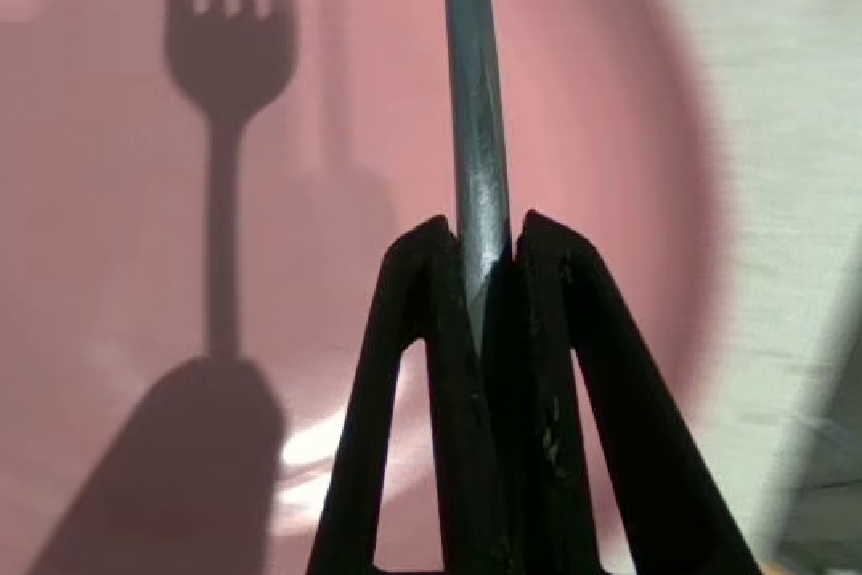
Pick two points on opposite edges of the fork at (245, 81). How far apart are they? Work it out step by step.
Real span: about 2.3 cm
Opposite edges: (177, 84), (289, 80)
Apparent span = sqrt((289 - 177)^2 + (84 - 80)^2) = 112 px
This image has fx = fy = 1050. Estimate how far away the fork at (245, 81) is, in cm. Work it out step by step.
Distance = focal length * real span / apparent span = 1050 * 2.3 / 112 = 21.6 cm
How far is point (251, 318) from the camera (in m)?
0.204
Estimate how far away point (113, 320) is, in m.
0.198
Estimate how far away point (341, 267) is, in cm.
21.0
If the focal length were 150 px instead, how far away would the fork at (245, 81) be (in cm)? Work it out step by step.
Distance = focal length * real span / apparent span = 150 * 2.3 / 112 = 3.1 cm
